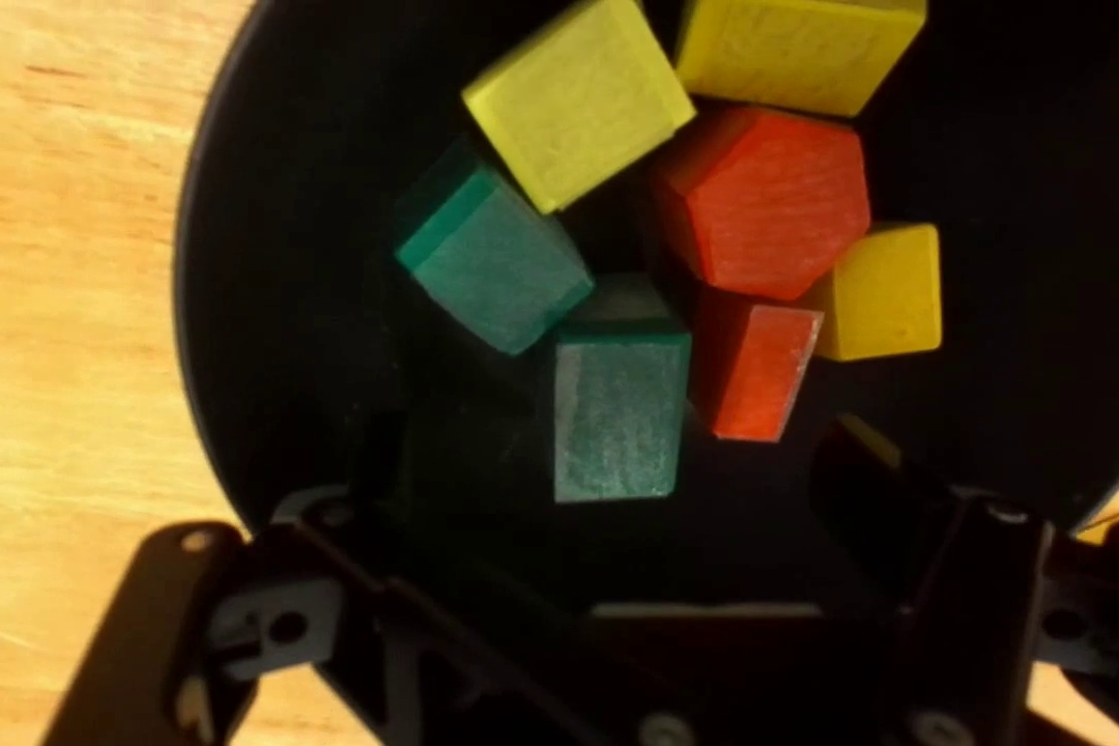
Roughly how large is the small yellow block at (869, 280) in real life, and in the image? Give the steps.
Physical size ~ 2.6 cm
Edges: (864, 236), (880, 357)
Size in the image = sqrt((880 - 864)**2 + (357 - 236)**2) = 122 px
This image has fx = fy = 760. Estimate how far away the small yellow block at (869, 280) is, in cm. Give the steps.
Distance from the camera = focal length * physical size / size in the image = 760 * 2.6 / 122 = 16.2 cm
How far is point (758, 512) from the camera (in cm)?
18.4
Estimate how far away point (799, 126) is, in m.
0.14
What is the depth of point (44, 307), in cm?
18.5
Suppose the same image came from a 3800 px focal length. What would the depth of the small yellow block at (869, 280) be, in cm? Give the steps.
Distance from the camera = focal length * physical size / size in the image = 3800 * 2.6 / 122 = 81.0 cm
